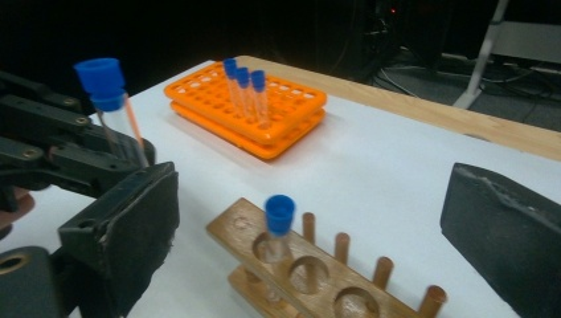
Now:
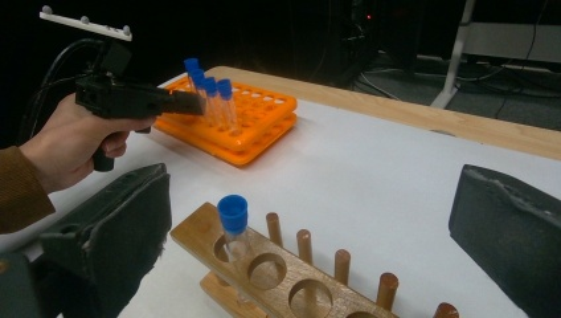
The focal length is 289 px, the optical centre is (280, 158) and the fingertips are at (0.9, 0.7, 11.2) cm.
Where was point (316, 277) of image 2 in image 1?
[362, 286]
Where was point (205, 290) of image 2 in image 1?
[233, 285]
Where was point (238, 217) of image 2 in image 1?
[286, 219]
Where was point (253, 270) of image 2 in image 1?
[292, 272]
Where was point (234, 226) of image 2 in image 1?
[279, 228]
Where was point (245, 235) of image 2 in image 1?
[287, 236]
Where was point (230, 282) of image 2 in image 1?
[266, 281]
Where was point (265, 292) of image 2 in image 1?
[307, 296]
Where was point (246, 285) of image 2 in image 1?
[287, 288]
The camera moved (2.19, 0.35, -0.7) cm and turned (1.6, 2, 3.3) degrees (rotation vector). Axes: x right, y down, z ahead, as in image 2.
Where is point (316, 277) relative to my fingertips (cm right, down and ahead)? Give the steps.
Match in image 1: (362, 286)
Lens distortion: small
With the camera's turn undone = (362, 286) rotated by (-1.6, -2, -3.3) degrees = (360, 290)
Disparity in x = 360 - 316 = 44 px
Pixels from centre = 360 - 280 = 80 px
Depth = (focal length · move right - pixels from centre · move ahead) / disparity = (289 · 2.19 - 80 · (-0.7)) / 44 = (632.91 - (-56)) / 44 = 688.91 / 44 = 15.7 cm
Right of the camera = (x - centre x) · depth / focal length = (316 - 280) · 15.7 / 289 = 2.0 cm
Down from the camera = (y - centre y) · depth / focal length = (277 - 158) · 15.7 / 289 = 6.5 cm
Offset = (right, down, depth) - fingertips = (2.0, 6.5, 15.7) - (0.9, 0.7, 11.2) = (1.1, 5.8, 4.5) cm
Is that point where the fingertips would close? no
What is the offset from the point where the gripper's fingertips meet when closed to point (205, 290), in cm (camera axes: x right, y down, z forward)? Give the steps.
Match in image 1: (233, 285)
Lens distortion: small
With the camera's turn undone = (233, 285) rotated by (-1.6, -2, -3.3) degrees = (230, 298)
Disparity in x = 230 - 205 = 25 px
Pixels from centre = 230 - 280 = -50 px
Depth = (focal length · move right - pixels from centre · move ahead) / disparity = (289 · 2.19 - (-50) · (-0.7)) / 25 = (632.91 - 35) / 25 = 597.91 / 25 = 23.9 cm
Right of the camera = (x - centre x) · depth / focal length = (205 - 280) · 23.9 / 289 = -6.2 cm
Down from the camera = (y - centre y) · depth / focal length = (290 - 158) · 23.9 / 289 = 10.9 cm
Offset = (right, down, depth) - fingertips = (-6.2, 10.9, 23.9) - (0.9, 0.7, 11.2) = (-7.1, 10.2, 12.7) cm
Is that point where the fingertips would close? no
